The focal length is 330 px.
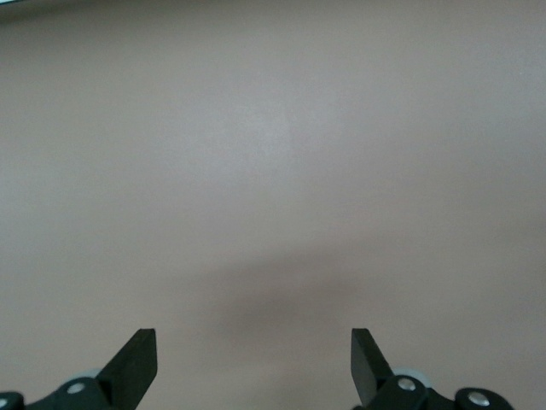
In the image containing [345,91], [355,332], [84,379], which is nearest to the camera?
[84,379]

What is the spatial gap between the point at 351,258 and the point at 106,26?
1.888 feet

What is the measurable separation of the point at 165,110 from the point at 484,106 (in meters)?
0.54

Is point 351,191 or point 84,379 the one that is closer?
point 84,379

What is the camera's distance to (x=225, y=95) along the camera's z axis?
553 millimetres

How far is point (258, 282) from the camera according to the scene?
23.03 inches

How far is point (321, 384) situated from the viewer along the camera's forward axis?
1.949ft

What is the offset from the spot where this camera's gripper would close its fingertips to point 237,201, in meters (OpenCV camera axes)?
(-0.055, -0.075, 0.405)

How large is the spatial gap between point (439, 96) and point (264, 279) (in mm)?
430

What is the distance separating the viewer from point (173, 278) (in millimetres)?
585

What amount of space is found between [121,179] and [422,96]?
1.735ft

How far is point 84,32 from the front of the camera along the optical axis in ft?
1.81

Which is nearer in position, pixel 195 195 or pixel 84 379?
pixel 84 379

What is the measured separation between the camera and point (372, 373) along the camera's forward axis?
0.383ft

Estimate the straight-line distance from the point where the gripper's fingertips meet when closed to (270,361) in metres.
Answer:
0.48

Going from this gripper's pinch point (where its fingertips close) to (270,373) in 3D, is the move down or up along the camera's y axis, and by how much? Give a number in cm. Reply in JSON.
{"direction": "down", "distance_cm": 23.6}

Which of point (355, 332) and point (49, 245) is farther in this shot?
point (49, 245)

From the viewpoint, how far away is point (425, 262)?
0.58 meters

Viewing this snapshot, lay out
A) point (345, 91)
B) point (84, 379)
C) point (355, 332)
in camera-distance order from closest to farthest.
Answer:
point (84, 379)
point (355, 332)
point (345, 91)

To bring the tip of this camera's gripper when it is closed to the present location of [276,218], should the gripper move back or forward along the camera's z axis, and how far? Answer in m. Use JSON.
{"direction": "forward", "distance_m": 0.409}

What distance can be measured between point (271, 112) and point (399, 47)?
0.24 meters

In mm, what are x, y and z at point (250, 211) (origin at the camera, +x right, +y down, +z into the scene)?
(-44, 5, 572)

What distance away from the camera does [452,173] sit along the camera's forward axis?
0.57 meters

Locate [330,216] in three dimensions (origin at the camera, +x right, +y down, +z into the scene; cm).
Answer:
(9.5, 1.4, 57.3)

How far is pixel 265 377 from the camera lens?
596mm

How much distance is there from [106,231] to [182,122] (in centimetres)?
23.3

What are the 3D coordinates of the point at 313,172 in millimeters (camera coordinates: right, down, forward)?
(64, -62, 563)
